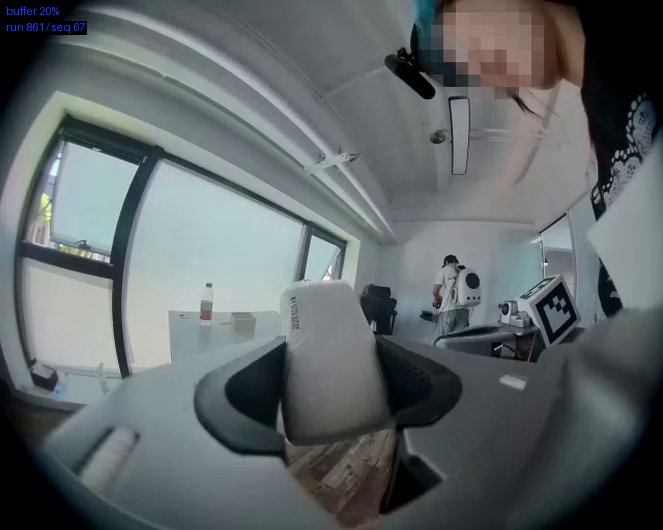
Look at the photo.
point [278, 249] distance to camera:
167 centimeters
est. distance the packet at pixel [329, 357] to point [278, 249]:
171 centimeters
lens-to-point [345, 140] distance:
178 centimeters
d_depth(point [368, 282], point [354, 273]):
42 centimeters
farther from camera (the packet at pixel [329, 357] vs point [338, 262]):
point [338, 262]
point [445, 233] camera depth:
248 centimeters
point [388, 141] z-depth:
195 centimeters
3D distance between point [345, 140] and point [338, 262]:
182 centimeters
